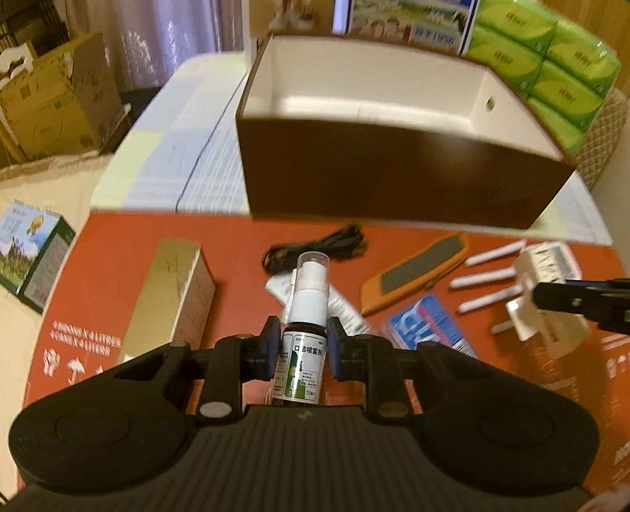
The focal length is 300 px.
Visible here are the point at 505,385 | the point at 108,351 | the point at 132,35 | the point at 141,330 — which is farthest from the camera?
the point at 132,35

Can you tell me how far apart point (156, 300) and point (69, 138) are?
1030 millimetres

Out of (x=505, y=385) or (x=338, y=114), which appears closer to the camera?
(x=505, y=385)

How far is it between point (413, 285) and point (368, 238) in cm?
7.0

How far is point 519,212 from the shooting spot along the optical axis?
0.286 m

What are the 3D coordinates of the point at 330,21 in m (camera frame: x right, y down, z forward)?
(0.027, -0.362, 0.365)

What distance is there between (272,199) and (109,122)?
1035 millimetres

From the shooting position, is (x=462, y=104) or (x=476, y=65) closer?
(x=476, y=65)

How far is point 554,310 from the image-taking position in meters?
0.149

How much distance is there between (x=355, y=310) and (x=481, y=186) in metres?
0.169

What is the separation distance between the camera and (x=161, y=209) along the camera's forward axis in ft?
0.979

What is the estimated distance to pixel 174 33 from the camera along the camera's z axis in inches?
41.53

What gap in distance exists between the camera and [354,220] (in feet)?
1.003

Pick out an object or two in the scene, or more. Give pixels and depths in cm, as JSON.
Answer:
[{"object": "spray bottle", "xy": [303, 337], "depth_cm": 13.6}, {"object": "red worktop", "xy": [240, 252], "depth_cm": 27.9}, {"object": "brown box", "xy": [394, 183], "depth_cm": 25.8}]

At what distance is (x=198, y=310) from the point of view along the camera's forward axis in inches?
8.48

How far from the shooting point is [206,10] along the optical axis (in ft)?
3.203

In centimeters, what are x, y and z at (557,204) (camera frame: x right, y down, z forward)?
(37.7, -7.7, 35.2)

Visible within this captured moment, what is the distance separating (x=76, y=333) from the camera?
21.5 centimetres
